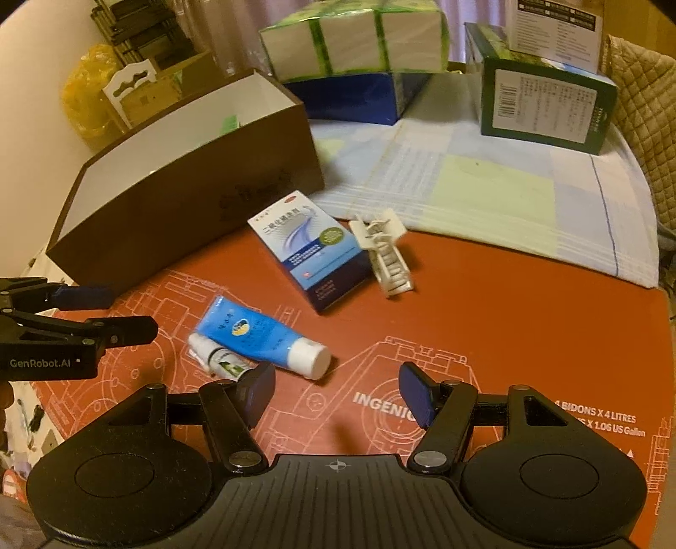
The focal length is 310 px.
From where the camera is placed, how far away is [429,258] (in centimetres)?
29.1

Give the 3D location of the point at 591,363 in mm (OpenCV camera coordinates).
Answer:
(216, 60, 199)

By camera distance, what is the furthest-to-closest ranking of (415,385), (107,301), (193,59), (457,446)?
(193,59) → (107,301) → (415,385) → (457,446)

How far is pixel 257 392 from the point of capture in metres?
0.103

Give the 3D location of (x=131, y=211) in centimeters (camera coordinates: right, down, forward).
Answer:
(-21.7, -8.6, 27.8)

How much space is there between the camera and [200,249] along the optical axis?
0.361 m

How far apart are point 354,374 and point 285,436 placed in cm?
7.3

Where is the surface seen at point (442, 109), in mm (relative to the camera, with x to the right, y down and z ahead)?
(171, -297, 431)

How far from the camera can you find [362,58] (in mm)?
341

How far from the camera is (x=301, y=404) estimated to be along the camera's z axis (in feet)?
0.780

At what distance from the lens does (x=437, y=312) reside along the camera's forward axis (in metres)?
0.259

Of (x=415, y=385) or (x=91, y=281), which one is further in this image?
(x=91, y=281)

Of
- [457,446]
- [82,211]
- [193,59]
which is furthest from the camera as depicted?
[193,59]

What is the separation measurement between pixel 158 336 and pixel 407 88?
49.3 cm

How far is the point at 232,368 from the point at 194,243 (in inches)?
7.30

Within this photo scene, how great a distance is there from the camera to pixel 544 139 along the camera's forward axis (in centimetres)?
34.4

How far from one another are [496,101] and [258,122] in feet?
1.008

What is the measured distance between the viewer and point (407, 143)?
1.285 feet

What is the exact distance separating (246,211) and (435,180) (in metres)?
0.222

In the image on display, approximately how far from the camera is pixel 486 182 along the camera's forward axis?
327mm

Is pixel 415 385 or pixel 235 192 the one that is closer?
pixel 415 385

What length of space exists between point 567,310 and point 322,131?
0.416 meters

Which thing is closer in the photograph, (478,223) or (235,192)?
(478,223)
